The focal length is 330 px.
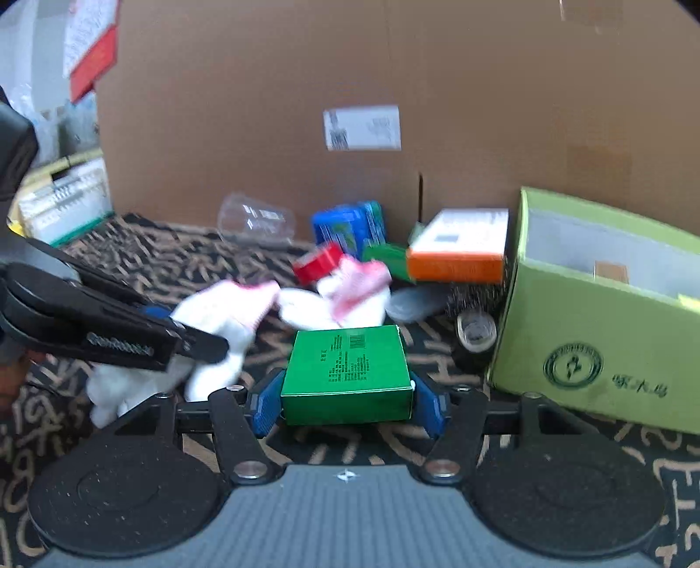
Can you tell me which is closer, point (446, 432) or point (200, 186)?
point (446, 432)

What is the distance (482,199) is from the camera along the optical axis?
0.27 m

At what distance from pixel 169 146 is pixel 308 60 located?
0.867 feet

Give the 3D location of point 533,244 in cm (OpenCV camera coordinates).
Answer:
(15.8, -4.8, 25.6)

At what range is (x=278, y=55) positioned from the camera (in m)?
0.26

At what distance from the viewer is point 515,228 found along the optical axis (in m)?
0.26

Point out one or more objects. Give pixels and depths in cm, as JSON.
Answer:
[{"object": "open lime-green box", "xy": [599, 314], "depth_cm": 11.9}, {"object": "green box", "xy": [348, 371], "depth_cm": 13.5}]

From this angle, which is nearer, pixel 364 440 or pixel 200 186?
pixel 364 440

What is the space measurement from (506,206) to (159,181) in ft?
1.62

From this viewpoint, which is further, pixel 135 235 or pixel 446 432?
pixel 135 235

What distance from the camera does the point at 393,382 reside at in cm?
12.7

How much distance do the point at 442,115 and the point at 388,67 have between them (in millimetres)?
66

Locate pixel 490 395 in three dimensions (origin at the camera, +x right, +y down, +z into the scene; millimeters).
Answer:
(79, 56, 173)

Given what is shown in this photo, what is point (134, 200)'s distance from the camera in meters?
0.49

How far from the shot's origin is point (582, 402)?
14.4cm

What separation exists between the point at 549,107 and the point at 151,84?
20.30 inches

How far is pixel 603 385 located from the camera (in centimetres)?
13.3

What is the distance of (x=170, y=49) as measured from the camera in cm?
29.5
